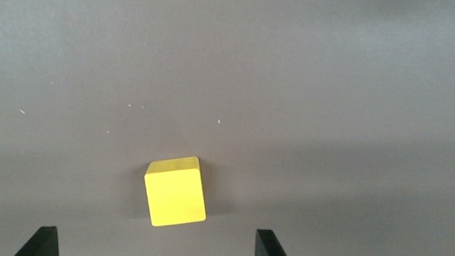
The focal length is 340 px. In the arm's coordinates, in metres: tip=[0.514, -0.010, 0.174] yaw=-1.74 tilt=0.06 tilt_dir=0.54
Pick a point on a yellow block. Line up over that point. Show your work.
Yellow block: at (173, 180)
Spot straight below the gripper: (173, 172)
Gap right in the image: about -0.001 m
Gap up in the image: about -0.007 m
Image right, in the arm's axes = (cos(yaw), sin(yaw)) = (cos(-1.74), sin(-1.74)) = (-0.168, -0.986)
Image up, in the arm's axes = (-sin(yaw), cos(yaw)) = (0.986, -0.168)
Move = gap right * image right + gap up * image up = -0.001 * (-0.168, -0.986) + (-0.007) * (0.986, -0.168) = (-0.007, 0.002) m
New position = tip + move = (0.514, -0.010) + (-0.007, 0.002) = (0.507, -0.008) m
Distance to move = sqrt((-0.007)^2 + 0.002^2) = 0.007 m
Lined up before moving (within 0.02 m)? 0.007 < 0.02, so yes
